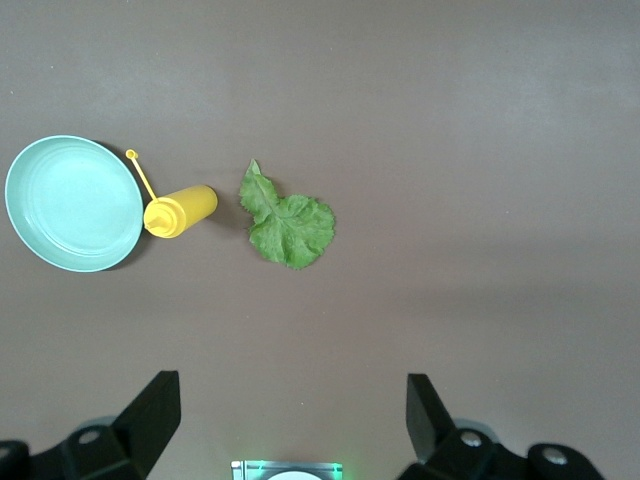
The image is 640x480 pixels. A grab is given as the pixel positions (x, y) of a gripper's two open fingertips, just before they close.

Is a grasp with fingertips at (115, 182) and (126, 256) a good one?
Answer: No

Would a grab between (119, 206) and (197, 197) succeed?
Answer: No

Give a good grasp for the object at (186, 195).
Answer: [[165, 179], [175, 254]]

